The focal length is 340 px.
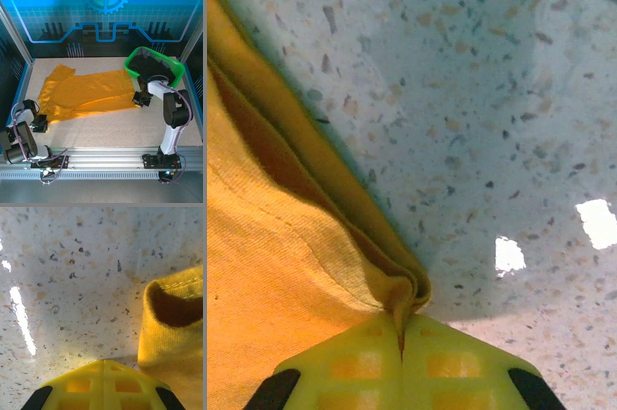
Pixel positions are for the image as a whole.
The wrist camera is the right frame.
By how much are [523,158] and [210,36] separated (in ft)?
0.23

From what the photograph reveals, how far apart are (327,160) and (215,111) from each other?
26 mm

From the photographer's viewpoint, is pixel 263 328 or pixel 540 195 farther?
pixel 263 328

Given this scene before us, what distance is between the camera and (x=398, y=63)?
6.8cm

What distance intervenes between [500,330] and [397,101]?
0.07 meters

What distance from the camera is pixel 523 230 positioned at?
0.08m

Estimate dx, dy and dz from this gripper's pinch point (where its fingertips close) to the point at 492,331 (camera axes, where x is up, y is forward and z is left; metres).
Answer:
(-0.001, 0.003, -0.026)

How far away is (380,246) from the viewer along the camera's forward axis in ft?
0.28

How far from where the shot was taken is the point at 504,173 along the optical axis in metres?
0.07

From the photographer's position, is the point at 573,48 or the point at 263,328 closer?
the point at 573,48

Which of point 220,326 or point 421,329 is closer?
point 421,329

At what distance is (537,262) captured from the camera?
8.4cm

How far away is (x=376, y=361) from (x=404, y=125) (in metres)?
0.05

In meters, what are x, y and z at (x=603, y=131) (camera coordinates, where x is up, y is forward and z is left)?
(0.015, 0.070, -0.039)

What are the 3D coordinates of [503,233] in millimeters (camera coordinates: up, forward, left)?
(-7, 82, -22)

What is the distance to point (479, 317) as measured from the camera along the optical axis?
94 millimetres

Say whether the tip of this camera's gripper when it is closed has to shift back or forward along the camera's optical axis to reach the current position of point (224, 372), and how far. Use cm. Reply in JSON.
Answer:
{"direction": "forward", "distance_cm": 2.2}

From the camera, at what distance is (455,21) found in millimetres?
64

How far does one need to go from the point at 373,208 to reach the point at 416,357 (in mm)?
35

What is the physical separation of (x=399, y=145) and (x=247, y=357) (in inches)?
3.54

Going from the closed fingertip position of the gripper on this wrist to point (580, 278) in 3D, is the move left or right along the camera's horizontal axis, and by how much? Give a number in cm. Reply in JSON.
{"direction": "right", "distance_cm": 4.5}

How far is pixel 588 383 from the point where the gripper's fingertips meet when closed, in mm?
58

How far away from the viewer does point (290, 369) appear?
6.2 cm

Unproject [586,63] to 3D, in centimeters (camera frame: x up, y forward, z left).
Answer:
(2.7, 6.5, -3.3)

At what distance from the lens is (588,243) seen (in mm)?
81
